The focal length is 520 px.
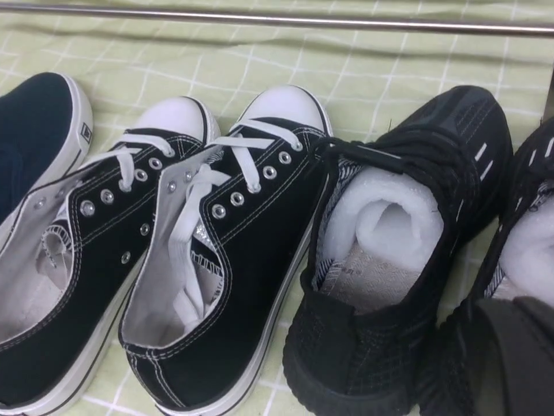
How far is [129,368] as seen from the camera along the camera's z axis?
349mm

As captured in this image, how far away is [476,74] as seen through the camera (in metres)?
0.462

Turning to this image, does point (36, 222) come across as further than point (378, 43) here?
No

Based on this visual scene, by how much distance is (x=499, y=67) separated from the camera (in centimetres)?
46.1

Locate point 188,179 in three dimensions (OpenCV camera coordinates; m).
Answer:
(-0.058, -0.018, 0.344)

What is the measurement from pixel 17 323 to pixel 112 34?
1.381 ft

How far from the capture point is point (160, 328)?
30.9 cm

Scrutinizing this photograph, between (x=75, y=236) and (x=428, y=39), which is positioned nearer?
(x=75, y=236)

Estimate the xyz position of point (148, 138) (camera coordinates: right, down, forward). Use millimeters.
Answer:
(-97, -53, 398)

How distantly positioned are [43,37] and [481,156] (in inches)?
23.23

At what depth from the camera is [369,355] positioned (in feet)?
0.848

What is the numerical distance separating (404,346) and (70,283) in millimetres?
199

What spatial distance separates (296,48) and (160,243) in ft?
0.951

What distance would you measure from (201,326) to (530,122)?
12.11 inches

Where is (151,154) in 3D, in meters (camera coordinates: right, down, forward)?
(-0.091, -0.039, 0.382)

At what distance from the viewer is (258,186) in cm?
34.1

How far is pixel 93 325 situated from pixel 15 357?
0.049 m

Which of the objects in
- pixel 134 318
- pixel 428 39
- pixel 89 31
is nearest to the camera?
pixel 134 318

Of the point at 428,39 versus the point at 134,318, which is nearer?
the point at 134,318

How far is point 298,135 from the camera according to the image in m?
0.373

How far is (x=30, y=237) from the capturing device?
0.352 metres

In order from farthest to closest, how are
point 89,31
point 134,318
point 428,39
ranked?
point 89,31 > point 428,39 > point 134,318

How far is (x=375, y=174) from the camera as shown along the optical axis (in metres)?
0.299
